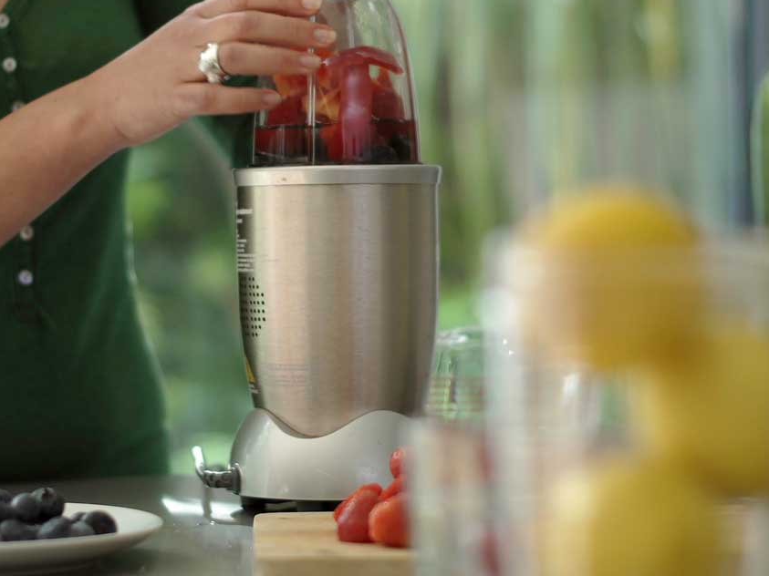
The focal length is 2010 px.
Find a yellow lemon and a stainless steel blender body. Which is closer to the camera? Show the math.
Yellow lemon: pixel (736, 413), depth ≈ 83.8 cm
Stainless steel blender body: pixel (337, 290), depth ≈ 137.1 cm
Compare the depths: 83.8 < 137.1
Closer to the camera: yellow lemon
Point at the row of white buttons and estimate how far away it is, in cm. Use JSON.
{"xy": [10, 61], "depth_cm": 158.6}
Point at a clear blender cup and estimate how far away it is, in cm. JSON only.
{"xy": [345, 92], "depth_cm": 139.1}
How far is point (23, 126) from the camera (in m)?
1.41
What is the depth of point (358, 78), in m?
1.40
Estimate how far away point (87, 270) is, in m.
1.63
